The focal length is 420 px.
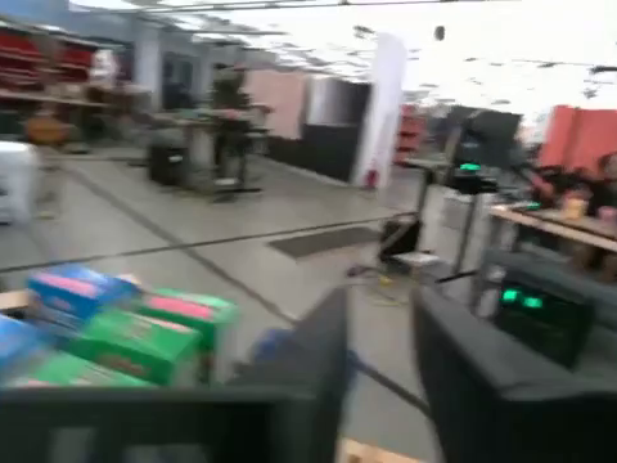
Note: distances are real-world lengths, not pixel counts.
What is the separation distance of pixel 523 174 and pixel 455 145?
1.534 ft

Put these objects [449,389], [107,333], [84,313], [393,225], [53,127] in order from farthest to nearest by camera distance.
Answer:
[53,127], [393,225], [84,313], [107,333], [449,389]

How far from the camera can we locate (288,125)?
477.4cm

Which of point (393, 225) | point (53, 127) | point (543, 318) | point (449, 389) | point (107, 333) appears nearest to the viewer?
point (449, 389)

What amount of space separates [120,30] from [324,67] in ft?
7.369

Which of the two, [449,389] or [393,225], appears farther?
[393,225]

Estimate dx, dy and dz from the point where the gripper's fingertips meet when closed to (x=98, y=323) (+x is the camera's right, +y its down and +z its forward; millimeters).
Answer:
(-164, 45, 189)

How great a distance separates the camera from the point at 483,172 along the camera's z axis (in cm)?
263.9

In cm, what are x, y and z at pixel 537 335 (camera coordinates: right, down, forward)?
(138.7, 62.5, 239.5)

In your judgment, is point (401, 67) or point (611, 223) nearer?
point (611, 223)

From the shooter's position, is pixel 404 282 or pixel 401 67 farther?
pixel 401 67

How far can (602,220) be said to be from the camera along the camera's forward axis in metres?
2.422

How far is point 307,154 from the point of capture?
197.20 inches

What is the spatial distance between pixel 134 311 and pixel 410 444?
176.3 cm

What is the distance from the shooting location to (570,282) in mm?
2335

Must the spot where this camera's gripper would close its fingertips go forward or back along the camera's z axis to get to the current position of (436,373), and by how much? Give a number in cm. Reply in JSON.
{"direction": "back", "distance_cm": 2.5}

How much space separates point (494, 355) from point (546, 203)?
111.74 inches

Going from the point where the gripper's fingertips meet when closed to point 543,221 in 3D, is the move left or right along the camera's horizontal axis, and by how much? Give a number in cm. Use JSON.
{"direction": "right", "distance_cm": 132.3}

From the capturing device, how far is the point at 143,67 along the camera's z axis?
4.759 m

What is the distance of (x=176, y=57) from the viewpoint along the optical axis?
4.770 m

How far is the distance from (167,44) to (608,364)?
5.040 meters

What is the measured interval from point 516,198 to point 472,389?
2875mm

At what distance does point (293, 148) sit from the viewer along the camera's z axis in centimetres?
504.6

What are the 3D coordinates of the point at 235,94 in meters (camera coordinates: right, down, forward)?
(-0.733, -1.400, 4.309)

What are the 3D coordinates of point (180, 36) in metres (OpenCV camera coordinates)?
(-1.412, -2.165, 4.713)

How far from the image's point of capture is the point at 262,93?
4758 mm

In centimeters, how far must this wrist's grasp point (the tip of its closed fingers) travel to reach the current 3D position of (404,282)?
307.0
